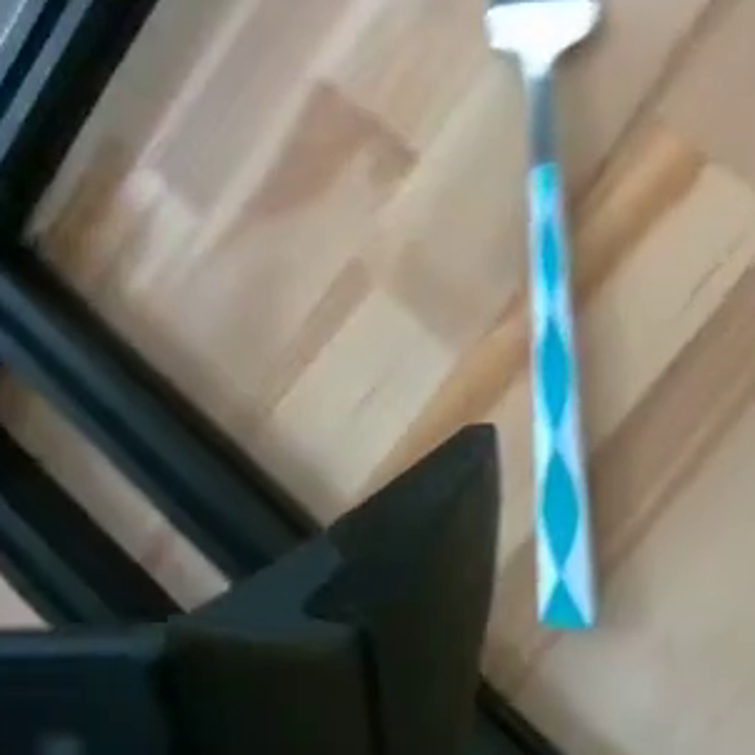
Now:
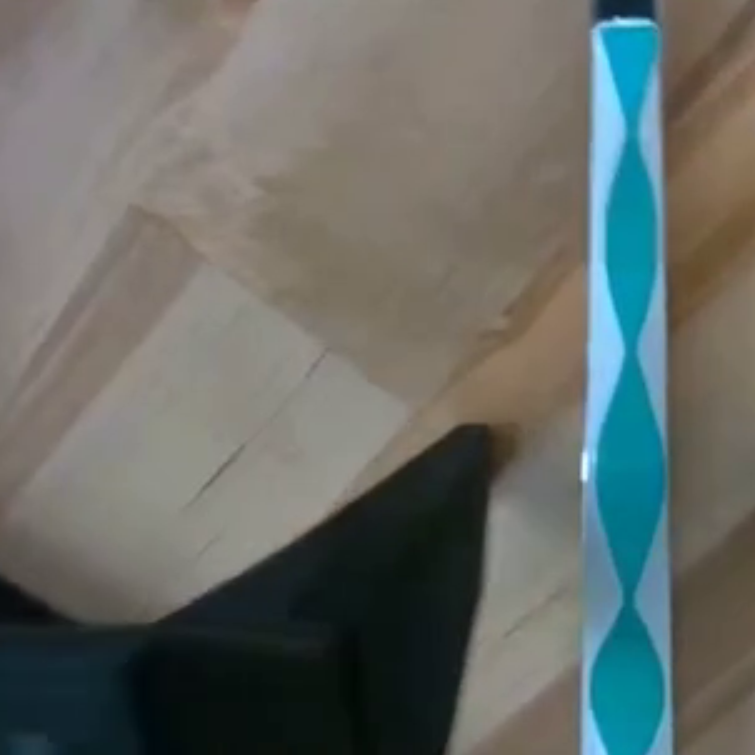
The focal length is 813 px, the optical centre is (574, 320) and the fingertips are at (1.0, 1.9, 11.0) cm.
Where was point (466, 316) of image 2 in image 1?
[484, 309]
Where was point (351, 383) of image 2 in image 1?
[433, 344]
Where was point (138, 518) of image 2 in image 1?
[327, 421]
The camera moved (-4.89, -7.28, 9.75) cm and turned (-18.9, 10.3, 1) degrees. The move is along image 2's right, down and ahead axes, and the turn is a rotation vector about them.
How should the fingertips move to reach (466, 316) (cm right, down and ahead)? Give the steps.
Same point in image 1: (484, 309)
Lens distortion: small
Corrected for the turn = (484, 309) rotated by (18.9, -10.3, -1) degrees = (317, 26)
Shift in y = 26 - 316 = -290 px
Pixels from centre = 26 - 320 = -294 px
Depth = (focal length × move down - pixels from centre × move ahead) / shift = (813 × (-7.28) - (-294) × 9.75) / (-290) = (-5918.64 - (-2866.5)) / (-290) = -3052.14 / (-290) = 10.5 cm
Right of the camera = (x - centre x) × depth / focal length = (466 - 574) × 10.5 / 813 = -1.4 cm
Down from the camera = (y - centre y) × depth / focal length = (316 - 320) × 10.5 / 813 = -0.1 cm
From the fingertips = (right, down, depth) - fingertips = (-1.4, -0.1, 10.5) - (1.0, 1.9, 11.0) = (-2.4, -2.0, -0.5) cm
Is that point where the fingertips would close? no
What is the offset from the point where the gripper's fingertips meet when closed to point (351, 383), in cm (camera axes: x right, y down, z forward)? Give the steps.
Same point in image 1: (433, 344)
Lens distortion: small
Corrected for the turn = (433, 344) rotated by (18.9, -10.3, -1) degrees = (262, 66)
Shift in y = 66 - 383 = -317 px
Pixels from centre = 66 - 320 = -254 px
Depth = (focal length × move down - pixels from centre × move ahead) / shift = (813 × (-7.28) - (-254) × 9.75) / (-317) = (-5918.64 - (-2476.5)) / (-317) = -3442.14 / (-317) = 10.9 cm
Right of the camera = (x - centre x) × depth / focal length = (351 - 574) × 10.9 / 813 = -3.0 cm
Down from the camera = (y - centre y) × depth / focal length = (383 - 320) × 10.9 / 813 = 0.8 cm
From the fingertips = (right, down, depth) - fingertips = (-3.0, 0.8, 10.9) - (1.0, 1.9, 11.0) = (-4.0, -1.1, -0.1) cm
Is that point where the fingertips would close? maybe
